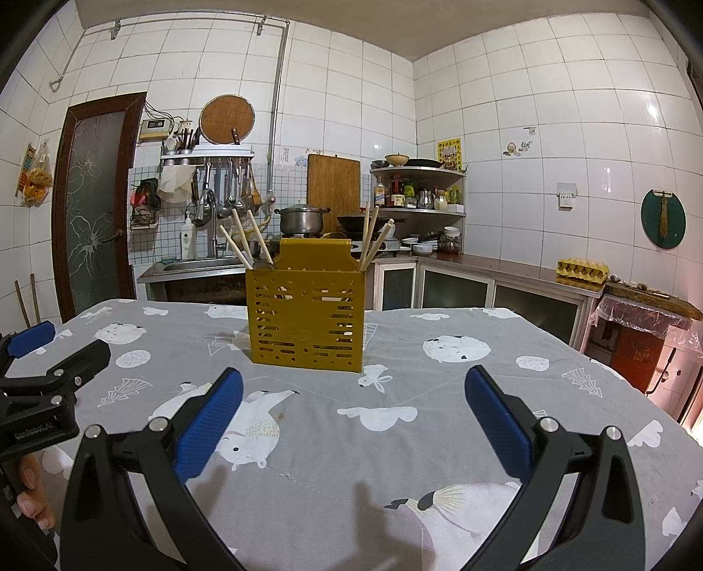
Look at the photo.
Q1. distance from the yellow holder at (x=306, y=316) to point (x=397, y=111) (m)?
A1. Roughly 2.422m in a straight line.

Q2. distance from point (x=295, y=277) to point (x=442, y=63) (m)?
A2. Roughly 2.650m in a straight line.

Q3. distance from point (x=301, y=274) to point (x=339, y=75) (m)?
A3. Roughly 2.176m in a straight line.

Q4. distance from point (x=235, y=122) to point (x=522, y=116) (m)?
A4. Roughly 1.947m in a straight line.

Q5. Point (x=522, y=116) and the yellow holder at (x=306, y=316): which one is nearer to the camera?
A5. The yellow holder at (x=306, y=316), it seems.

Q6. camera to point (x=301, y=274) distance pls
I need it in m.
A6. The camera is 0.320m from point (x=301, y=274).

